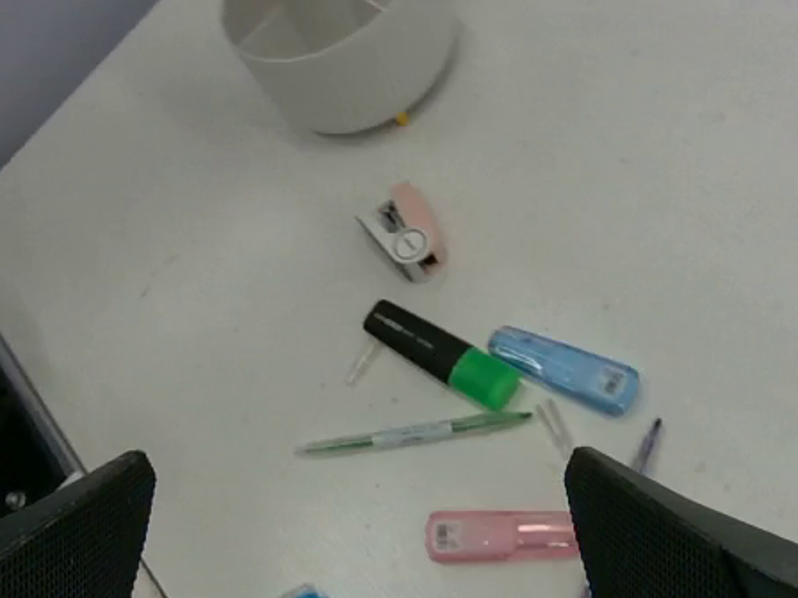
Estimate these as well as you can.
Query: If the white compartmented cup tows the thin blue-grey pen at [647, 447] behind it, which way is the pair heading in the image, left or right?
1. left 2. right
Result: 1.
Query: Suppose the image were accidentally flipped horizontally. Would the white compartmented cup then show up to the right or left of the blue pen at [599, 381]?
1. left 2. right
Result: 2.
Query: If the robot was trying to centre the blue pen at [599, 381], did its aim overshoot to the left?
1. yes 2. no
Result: 1.
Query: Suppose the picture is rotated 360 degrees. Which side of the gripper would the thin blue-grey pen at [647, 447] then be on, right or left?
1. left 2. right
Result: 2.
